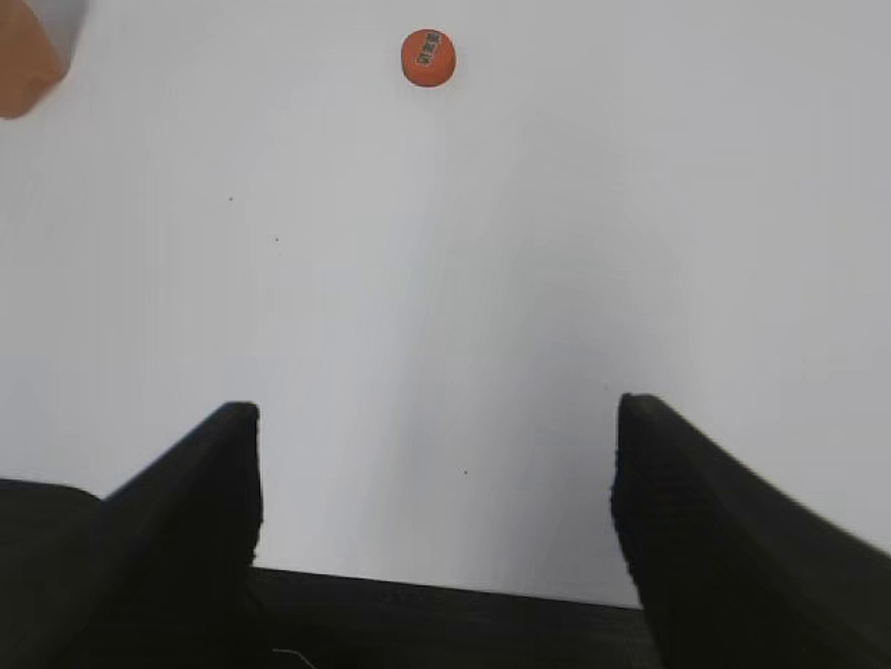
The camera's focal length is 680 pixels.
find the forward offset of the orange cap from the fingertips along the tool axis
[mm] A rough figure will do. Spell it out. Answer: Two hundred seventy-five millimetres.
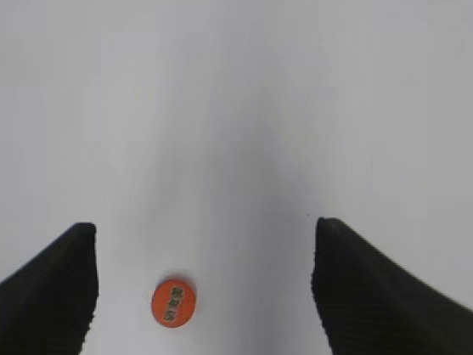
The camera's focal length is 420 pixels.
find the forward offset of the orange cap from the fingertips along the tool axis
[mm] A rough figure will do. Spell it out. Answer: One hundred two millimetres.
